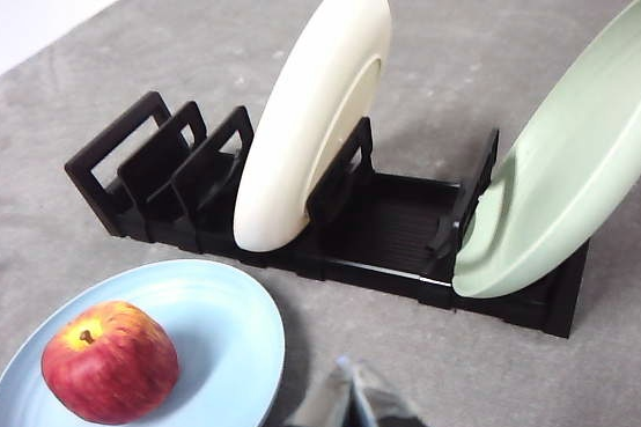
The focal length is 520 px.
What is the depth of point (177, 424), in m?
0.336
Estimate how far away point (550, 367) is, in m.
0.322
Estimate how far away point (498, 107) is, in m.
0.514
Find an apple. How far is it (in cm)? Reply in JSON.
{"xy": [110, 362], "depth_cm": 29.9}
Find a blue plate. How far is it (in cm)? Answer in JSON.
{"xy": [222, 348], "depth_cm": 37.1}
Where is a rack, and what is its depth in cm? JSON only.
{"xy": [378, 237], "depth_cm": 41.6}
